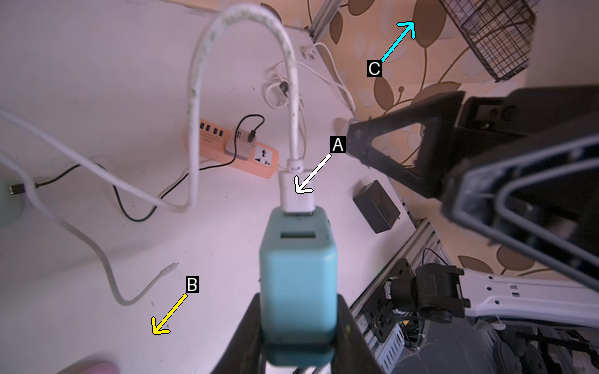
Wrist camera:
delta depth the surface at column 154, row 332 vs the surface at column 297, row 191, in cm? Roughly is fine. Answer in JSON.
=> {"estimate_cm": 16}
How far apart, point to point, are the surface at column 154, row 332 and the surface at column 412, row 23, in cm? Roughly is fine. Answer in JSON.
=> {"estimate_cm": 81}
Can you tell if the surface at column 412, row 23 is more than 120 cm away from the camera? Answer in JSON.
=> {"estimate": false}
